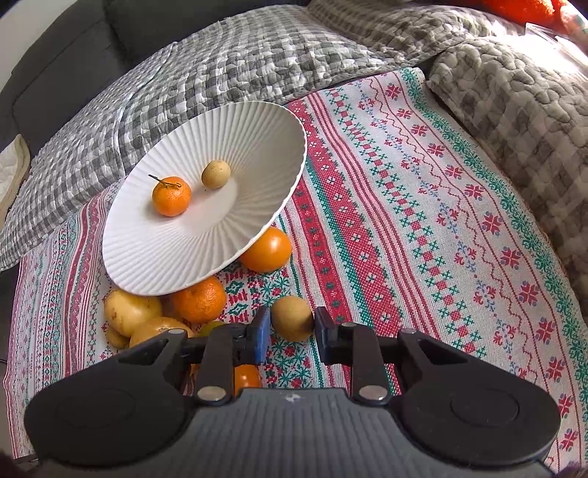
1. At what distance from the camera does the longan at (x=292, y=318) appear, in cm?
14
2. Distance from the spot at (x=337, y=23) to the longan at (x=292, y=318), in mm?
529
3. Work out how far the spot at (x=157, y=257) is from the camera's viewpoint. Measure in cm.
21
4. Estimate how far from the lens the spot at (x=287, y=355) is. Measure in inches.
6
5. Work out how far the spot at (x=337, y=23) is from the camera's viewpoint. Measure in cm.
38
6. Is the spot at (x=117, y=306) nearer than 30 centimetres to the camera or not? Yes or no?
yes
